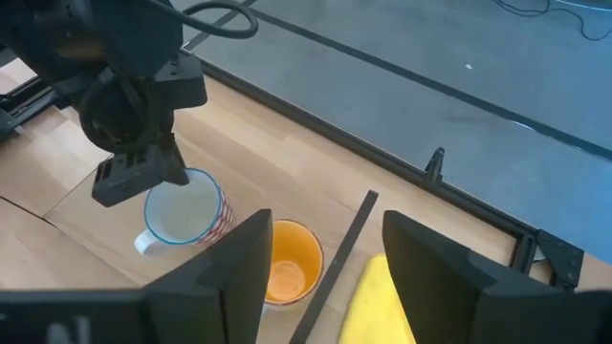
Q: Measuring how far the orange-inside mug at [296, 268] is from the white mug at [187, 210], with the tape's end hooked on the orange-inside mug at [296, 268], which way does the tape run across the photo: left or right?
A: Left
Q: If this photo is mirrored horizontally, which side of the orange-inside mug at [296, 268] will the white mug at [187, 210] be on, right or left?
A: Right
